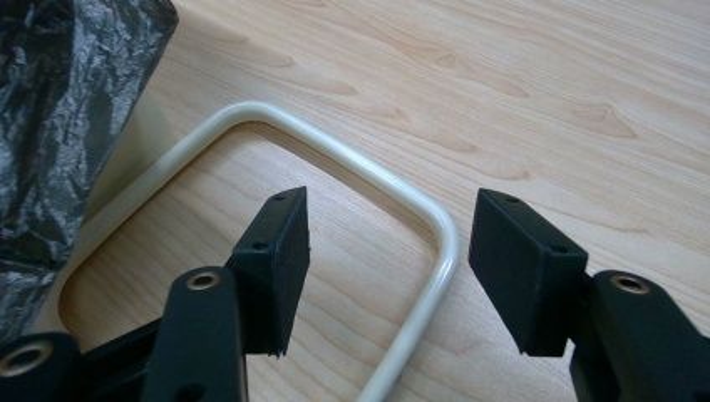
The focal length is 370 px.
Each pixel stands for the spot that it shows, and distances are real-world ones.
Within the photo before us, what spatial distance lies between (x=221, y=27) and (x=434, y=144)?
18.0 centimetres

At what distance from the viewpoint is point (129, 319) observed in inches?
6.76

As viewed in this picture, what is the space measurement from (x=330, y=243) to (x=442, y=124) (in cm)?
10.2

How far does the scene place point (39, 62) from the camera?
3.59 inches

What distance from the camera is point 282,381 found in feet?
0.523

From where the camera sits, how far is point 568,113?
228 millimetres

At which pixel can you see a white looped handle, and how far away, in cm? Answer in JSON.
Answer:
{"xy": [335, 154], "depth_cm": 20.7}

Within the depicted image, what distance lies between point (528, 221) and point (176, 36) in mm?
275

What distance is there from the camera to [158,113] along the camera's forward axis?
19.6 cm

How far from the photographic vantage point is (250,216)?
0.643 ft

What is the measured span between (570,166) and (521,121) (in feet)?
0.130

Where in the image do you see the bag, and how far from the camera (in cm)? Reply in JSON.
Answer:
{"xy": [67, 101], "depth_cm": 9.3}

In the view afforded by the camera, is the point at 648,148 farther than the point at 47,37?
Yes

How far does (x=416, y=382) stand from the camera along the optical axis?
0.159m

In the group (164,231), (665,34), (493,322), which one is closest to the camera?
(493,322)

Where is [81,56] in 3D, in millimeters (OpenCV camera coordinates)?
(-74, -39, 98)

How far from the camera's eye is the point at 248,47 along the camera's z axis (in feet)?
0.840

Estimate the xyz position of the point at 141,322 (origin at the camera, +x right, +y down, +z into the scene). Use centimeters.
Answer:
(-10.1, 5.8, 17.1)

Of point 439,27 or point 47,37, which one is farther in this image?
point 439,27
